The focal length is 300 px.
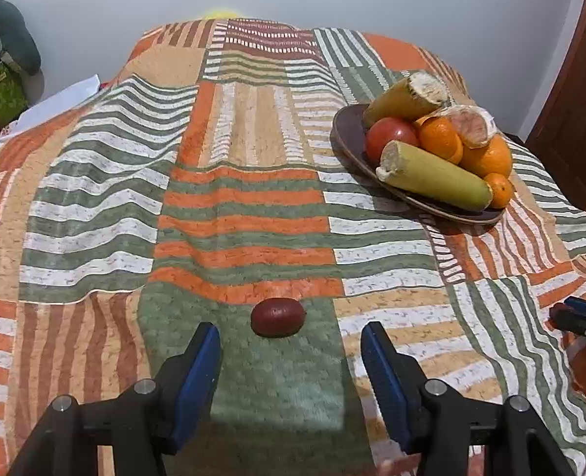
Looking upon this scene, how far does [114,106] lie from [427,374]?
332 mm

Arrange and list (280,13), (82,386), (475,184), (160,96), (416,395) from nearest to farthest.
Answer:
(416,395), (82,386), (475,184), (160,96), (280,13)

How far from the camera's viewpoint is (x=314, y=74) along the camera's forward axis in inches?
15.29

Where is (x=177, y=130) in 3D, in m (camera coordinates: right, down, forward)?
(-0.105, -0.099, 0.249)

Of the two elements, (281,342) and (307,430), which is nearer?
(307,430)

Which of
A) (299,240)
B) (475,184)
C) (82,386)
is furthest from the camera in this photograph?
(475,184)

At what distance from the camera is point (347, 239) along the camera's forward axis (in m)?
0.202

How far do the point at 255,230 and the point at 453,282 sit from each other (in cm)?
14.1

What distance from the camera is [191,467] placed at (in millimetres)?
92

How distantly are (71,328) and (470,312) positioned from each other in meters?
0.257

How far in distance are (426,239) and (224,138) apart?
18.6 cm

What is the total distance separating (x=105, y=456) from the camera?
0.308 ft

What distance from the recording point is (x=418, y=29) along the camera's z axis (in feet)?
3.693

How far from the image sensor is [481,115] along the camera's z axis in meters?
0.231

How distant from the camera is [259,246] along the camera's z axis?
0.615ft

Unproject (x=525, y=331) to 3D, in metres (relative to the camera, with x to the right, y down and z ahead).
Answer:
(0.171, 0.066, 0.165)

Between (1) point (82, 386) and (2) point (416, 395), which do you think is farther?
(1) point (82, 386)

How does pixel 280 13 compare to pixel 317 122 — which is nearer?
pixel 317 122

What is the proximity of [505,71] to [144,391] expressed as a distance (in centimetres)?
214.9

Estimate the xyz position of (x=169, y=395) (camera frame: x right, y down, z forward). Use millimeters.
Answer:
(-34, 42, 69)

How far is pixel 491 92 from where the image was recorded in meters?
1.447

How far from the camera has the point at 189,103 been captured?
28.9 cm
